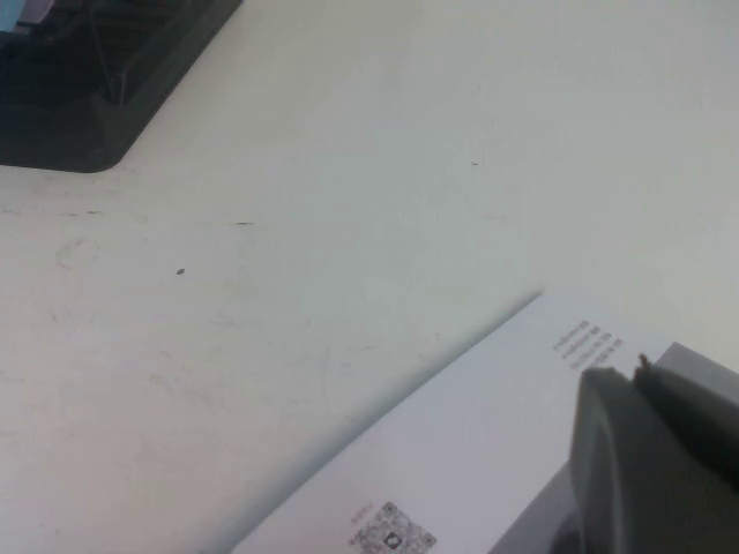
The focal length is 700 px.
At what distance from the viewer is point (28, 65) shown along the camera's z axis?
1.384 feet

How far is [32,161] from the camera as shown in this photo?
0.397 m

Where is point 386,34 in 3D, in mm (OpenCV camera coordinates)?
(21, -202, 563)

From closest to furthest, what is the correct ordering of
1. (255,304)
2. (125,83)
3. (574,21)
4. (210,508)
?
1. (210,508)
2. (255,304)
3. (125,83)
4. (574,21)

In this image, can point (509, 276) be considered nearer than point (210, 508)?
No

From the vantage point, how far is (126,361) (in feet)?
0.954

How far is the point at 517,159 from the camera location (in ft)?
1.372

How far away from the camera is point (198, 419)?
0.882ft

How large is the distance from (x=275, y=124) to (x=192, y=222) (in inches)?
4.49

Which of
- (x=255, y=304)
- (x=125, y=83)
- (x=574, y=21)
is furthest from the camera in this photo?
(x=574, y=21)

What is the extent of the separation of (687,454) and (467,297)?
0.786 ft

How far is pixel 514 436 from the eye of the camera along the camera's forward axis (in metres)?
0.256

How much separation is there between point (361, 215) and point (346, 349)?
0.326 ft

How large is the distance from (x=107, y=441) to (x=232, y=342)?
6.4 centimetres

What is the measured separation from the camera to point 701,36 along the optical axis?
1.861 ft

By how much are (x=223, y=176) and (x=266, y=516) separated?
0.220m

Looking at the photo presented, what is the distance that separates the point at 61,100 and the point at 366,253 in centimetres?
19.1

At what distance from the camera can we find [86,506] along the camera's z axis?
24.1 cm

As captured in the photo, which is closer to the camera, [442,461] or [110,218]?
[442,461]

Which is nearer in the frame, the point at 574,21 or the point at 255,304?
the point at 255,304

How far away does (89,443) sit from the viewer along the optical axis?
260 millimetres

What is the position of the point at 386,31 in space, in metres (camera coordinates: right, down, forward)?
(0.021, -0.205, 0.567)

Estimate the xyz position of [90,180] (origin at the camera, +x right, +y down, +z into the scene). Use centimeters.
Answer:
(-15.1, -5.9, 39.4)
